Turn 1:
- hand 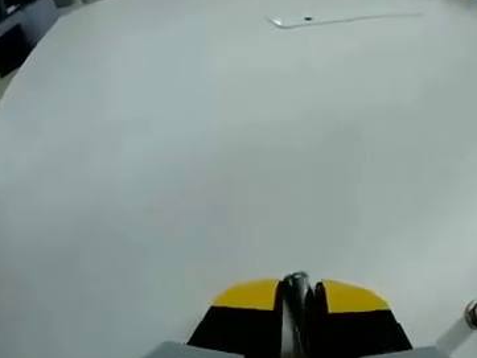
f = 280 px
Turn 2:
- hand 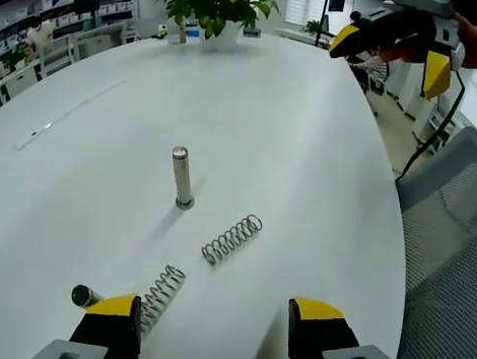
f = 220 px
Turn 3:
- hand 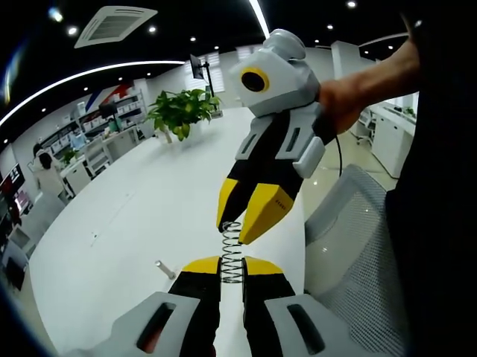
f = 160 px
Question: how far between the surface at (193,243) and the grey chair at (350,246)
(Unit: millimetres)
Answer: 311

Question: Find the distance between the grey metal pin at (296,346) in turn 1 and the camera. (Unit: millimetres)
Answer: 111

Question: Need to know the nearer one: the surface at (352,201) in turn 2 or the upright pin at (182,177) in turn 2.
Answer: upright pin at (182,177) in turn 2

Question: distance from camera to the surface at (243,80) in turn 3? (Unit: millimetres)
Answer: 124

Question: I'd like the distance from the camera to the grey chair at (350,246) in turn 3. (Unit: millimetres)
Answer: 200

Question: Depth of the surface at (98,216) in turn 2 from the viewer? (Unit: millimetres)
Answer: 165

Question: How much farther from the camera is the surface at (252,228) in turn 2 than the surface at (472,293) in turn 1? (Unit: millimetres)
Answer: 75

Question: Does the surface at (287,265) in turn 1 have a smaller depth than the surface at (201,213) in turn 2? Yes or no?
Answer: yes

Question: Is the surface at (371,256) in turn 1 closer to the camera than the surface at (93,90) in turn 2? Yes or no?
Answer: yes

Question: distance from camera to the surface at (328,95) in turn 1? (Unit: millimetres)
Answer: 215

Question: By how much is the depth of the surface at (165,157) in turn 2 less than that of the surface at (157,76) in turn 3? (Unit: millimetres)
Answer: 4959

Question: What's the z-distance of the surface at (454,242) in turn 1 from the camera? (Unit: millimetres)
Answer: 121

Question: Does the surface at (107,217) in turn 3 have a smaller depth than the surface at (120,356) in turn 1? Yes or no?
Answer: no

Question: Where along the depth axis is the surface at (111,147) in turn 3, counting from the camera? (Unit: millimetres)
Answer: 2172

